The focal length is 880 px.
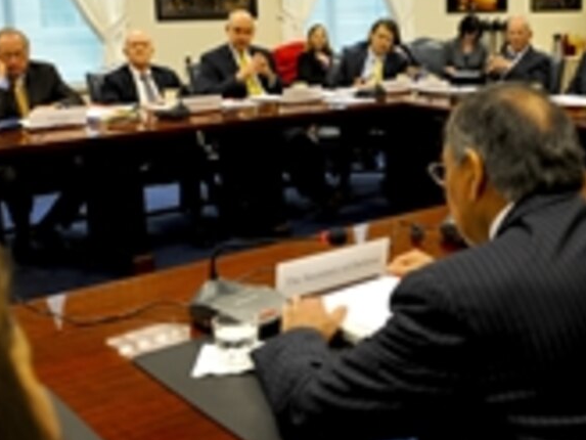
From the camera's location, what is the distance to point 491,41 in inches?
370

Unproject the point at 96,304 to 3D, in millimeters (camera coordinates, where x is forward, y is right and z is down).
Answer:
(1883, -401, 174)

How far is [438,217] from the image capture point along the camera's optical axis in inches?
94.8

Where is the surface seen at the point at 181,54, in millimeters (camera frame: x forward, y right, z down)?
(7675, -940, -1411)

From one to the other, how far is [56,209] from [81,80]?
2.61 m

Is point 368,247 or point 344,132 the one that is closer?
point 368,247

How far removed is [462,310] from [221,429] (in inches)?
17.2

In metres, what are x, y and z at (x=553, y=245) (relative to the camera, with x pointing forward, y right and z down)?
(1.17, 0.35, 0.03)

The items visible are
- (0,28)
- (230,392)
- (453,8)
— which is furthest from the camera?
(453,8)

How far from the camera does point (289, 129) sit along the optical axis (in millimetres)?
5432

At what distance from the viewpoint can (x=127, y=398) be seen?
4.75 ft

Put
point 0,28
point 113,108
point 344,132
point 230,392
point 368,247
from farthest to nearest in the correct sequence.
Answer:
point 0,28
point 344,132
point 113,108
point 368,247
point 230,392

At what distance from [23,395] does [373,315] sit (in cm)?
109

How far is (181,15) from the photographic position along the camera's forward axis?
7.60 metres

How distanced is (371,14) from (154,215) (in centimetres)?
419

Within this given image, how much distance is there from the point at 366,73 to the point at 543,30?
471 centimetres

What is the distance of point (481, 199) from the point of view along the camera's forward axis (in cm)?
140

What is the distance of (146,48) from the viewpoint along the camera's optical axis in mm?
5381

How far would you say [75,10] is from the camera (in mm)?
7269

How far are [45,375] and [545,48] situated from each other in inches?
382

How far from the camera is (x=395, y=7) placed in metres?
8.84

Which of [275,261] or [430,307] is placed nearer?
[430,307]
